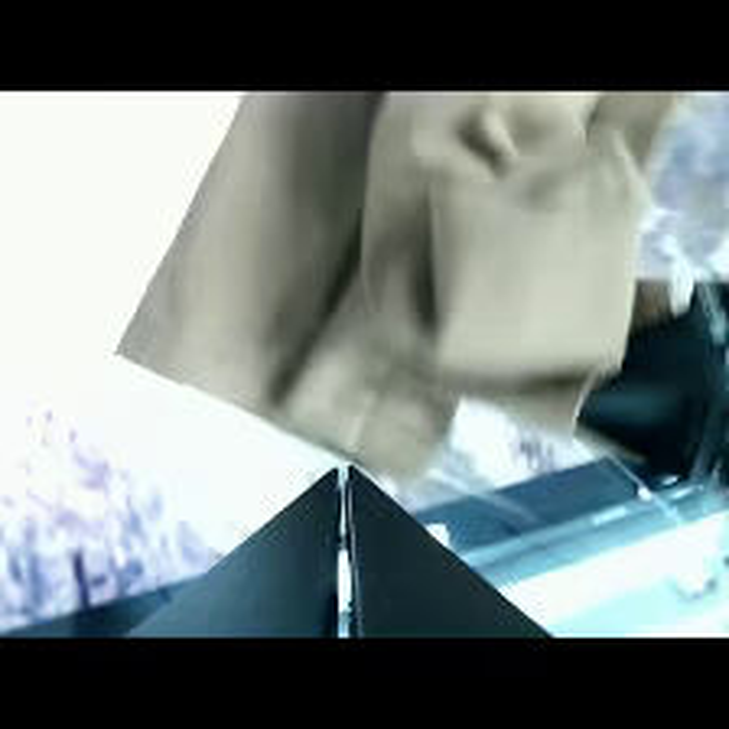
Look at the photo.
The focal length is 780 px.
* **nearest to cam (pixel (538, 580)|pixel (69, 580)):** pixel (69, 580)
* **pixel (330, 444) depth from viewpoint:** 43.3 cm
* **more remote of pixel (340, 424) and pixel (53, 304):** pixel (340, 424)
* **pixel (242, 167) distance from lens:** 35.3 cm
